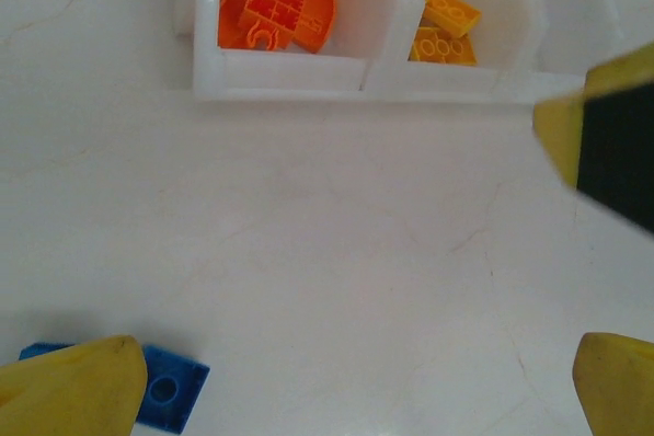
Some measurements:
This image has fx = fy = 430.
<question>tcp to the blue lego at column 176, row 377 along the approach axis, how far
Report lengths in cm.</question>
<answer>7.7 cm.</answer>
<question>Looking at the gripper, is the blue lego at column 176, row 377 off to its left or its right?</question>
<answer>Left.</answer>
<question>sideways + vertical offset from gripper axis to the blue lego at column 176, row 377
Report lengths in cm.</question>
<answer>Left: 8.6 cm / down: 9.5 cm.</answer>
